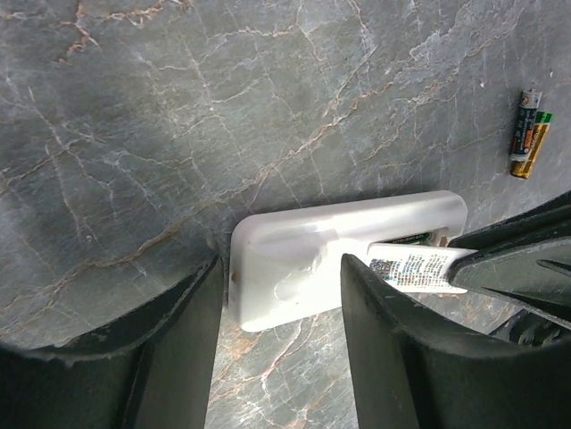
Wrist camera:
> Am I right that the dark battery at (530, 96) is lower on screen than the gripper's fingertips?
no
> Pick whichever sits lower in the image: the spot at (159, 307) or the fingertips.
the spot at (159, 307)
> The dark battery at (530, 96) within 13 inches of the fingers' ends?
yes
